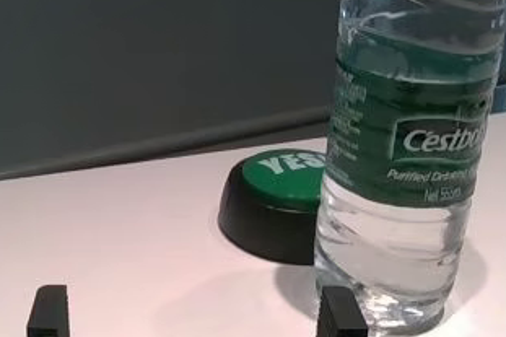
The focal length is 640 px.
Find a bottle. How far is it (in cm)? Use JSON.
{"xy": [423, 8], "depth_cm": 22.8}
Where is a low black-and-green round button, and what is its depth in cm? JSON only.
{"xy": [272, 189], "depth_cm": 33.4}
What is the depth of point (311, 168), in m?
0.349
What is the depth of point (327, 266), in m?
0.288
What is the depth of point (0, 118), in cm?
85.7
